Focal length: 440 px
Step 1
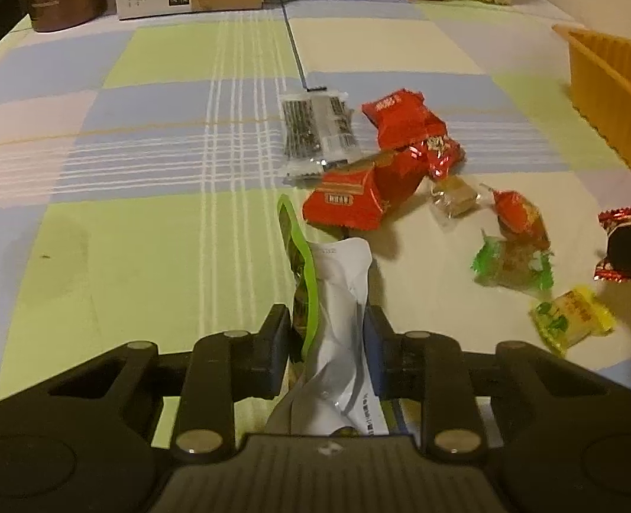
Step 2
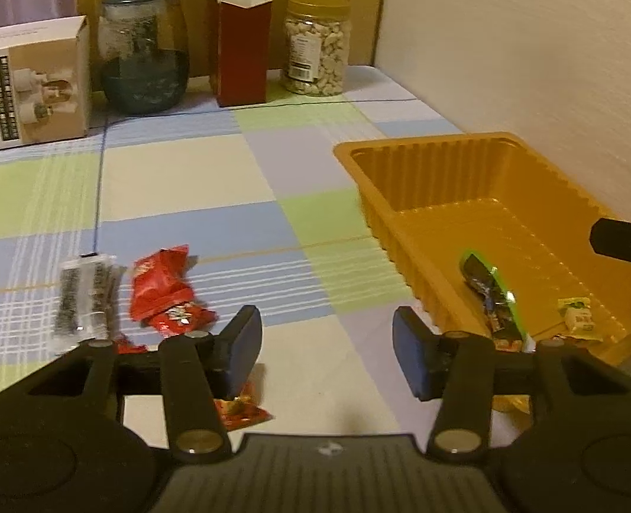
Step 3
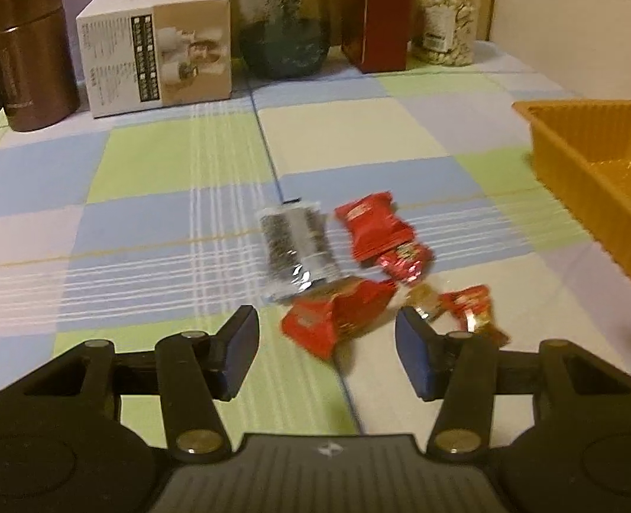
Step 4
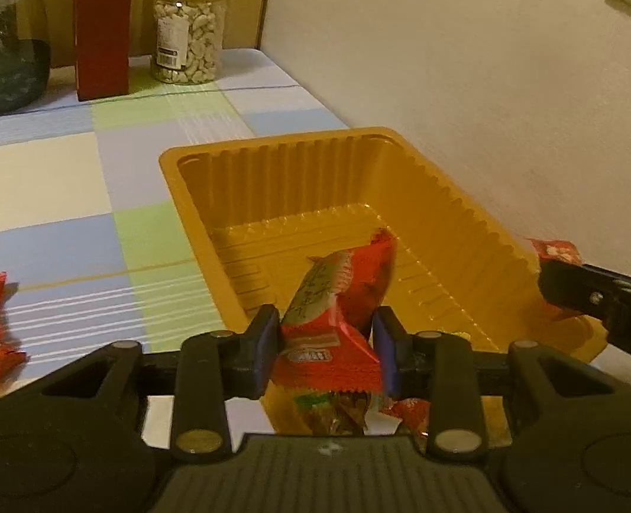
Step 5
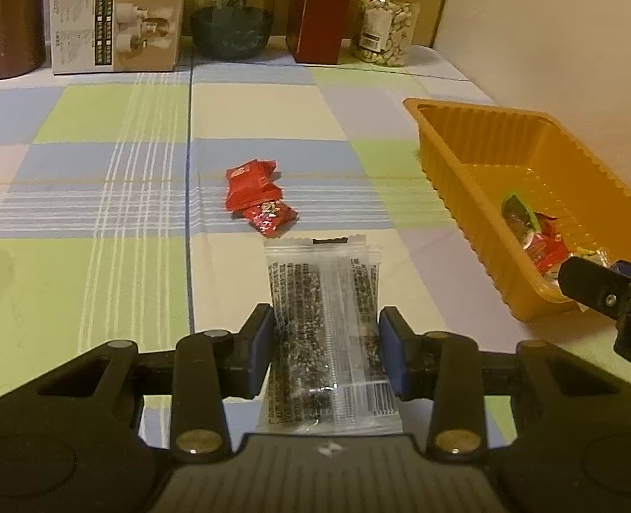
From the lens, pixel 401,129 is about 0.519m away.
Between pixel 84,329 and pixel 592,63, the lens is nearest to pixel 84,329.
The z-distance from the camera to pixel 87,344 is 0.257m.
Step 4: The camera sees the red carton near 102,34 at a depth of 0.422m.
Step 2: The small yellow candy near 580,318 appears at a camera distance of 0.305m.
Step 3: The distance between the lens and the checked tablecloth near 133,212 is 0.356m.
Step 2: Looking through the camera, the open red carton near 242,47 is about 0.519m away.
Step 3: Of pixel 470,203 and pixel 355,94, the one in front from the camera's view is pixel 470,203.
